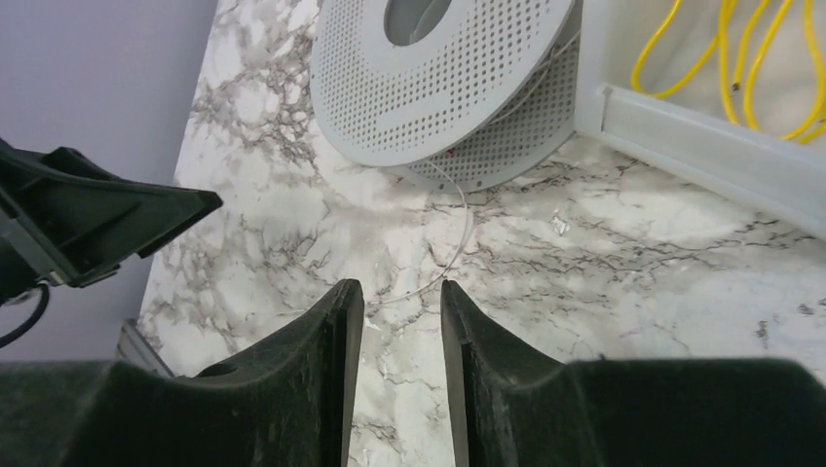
How much lateral travel brings the tool tip in line with the spool?

right: 1.9 cm

How far away along the pointing direction is the spool from the gripper fingertips?

11.5 cm

Euclidean distance, fingertips → the perforated flange seen at (405, 97)?

12.7 cm

